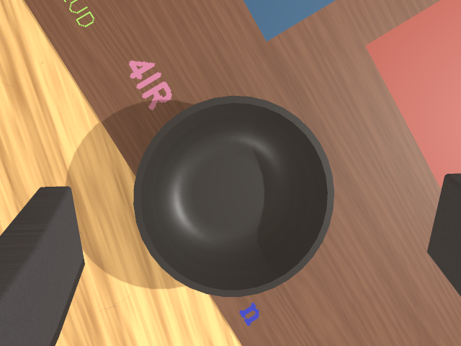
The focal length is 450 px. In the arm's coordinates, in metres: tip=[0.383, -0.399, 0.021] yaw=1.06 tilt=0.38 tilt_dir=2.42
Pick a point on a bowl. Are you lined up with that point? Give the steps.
Bowl: pixel (233, 196)
Spot straight below the gripper: (211, 176)
Offset right in the picture ~ 0.010 m
Offset up in the picture ~ -0.009 m
Picture right, in the arm's axes = (cos(yaw), sin(yaw)) = (cos(1.06), sin(1.06)) = (0.489, 0.872)
Picture up, in the arm's axes = (-sin(yaw), cos(yaw)) = (-0.872, 0.489)
Move = offset right * picture right + offset up * picture up = 0.010 * (0.489, 0.872) + (-0.009) * (-0.872, 0.489) = (0.013, 0.004) m
New position = tip + move = (0.383, -0.399) + (0.013, 0.004) = (0.396, -0.395) m
Length of the move = sqrt(0.013**2 + 0.004**2) = 0.014 m
Lined up (within 0.02 m)? 0.014 < 0.02, so yes
